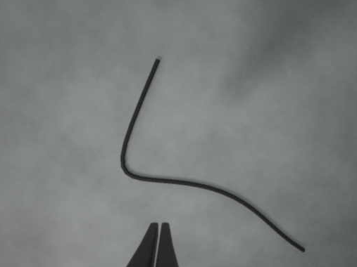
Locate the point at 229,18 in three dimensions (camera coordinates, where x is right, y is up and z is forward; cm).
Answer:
(4.7, 10.6, 19.2)

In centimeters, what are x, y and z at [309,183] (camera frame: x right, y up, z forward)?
(13.4, -5.1, 21.4)

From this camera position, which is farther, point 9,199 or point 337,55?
point 9,199

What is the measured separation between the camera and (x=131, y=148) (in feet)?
0.69

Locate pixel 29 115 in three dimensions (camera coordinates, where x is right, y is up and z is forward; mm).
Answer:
(-146, 18, 206)

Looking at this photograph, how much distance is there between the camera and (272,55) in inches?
7.74

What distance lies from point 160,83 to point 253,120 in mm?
98

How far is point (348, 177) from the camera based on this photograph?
8.38 inches

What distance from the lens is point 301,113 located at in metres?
0.20

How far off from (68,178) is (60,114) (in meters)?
0.07

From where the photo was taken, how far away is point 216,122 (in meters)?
0.21

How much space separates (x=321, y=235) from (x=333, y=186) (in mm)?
54

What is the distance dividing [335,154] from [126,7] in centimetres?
24.7

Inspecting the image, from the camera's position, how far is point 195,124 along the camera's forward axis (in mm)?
206

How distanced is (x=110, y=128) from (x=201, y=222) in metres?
0.14

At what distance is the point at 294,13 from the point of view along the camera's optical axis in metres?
0.19

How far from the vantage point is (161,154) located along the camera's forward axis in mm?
210

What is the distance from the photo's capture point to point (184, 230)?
222 millimetres

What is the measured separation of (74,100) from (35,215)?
0.426 ft
